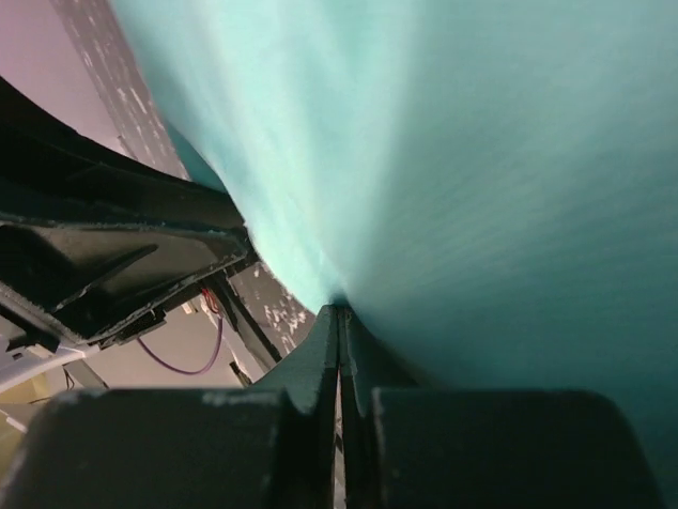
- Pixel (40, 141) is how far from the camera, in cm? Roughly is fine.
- The distance between the lens and pixel (40, 141) is 17 centimetres.
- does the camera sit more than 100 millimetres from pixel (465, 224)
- no
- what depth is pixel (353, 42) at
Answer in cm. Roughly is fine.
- Pixel (353, 42) lies at roughly 8 centimetres from the camera.
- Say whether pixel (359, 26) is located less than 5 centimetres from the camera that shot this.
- no
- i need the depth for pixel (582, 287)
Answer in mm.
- The distance between the lens and pixel (582, 287) is 64 millimetres.
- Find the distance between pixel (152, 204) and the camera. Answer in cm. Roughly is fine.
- From where the picture was taken, pixel (152, 204) is about 20 centimetres away.
